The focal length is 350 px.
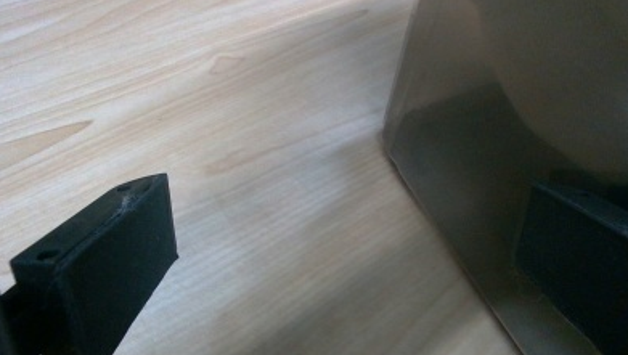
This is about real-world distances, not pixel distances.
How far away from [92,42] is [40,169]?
0.270 ft

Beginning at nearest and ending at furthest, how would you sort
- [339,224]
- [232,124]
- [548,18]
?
[548,18], [339,224], [232,124]

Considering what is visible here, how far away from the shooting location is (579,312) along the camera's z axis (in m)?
0.07

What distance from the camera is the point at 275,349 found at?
0.413 ft

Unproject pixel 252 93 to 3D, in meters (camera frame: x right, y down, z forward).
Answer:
(-0.032, -0.044, 0.184)

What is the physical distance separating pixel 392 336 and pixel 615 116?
0.10 metres

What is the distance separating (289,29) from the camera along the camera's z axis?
0.695 ft

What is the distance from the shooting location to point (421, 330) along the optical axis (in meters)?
0.13

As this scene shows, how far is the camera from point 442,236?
0.15 metres

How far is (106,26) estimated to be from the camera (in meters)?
0.20

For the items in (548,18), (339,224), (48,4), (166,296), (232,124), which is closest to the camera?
(548,18)

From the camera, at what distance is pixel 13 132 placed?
0.16m

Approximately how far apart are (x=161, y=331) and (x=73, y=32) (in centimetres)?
17.3

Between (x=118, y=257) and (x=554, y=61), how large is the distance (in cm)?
10.1

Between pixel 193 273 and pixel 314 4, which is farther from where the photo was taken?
pixel 314 4

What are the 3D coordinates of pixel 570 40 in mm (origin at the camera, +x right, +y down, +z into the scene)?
(52, -28, 71)

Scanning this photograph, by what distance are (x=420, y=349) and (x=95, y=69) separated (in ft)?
0.67

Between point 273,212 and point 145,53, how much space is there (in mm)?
119

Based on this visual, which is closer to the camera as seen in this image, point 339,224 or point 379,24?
point 339,224

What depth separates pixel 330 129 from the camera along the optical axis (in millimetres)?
177

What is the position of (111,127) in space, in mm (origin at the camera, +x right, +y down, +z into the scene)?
(-97, -24, 165)

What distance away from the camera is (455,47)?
97 millimetres
